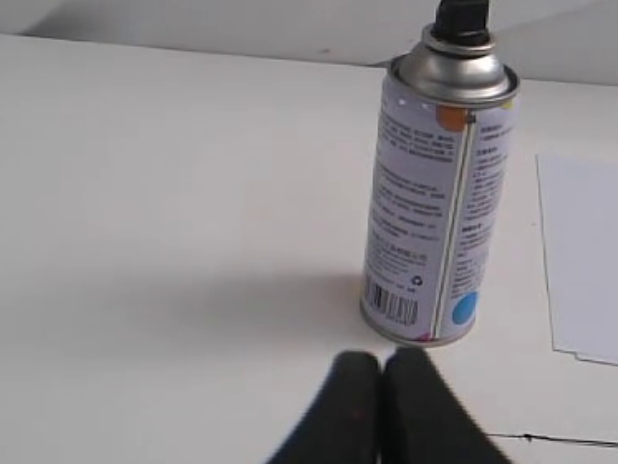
Pixel column 555, row 302 is further than pixel column 383, row 193 by how much in inches? Answer in JSON.
=> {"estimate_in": 2.7}
So how far away from us is pixel column 453, row 62 in this picture in inches? Answer in JSON.
=> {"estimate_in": 12.8}
Is a spray can in the frame? Answer in JSON.
=> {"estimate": true}
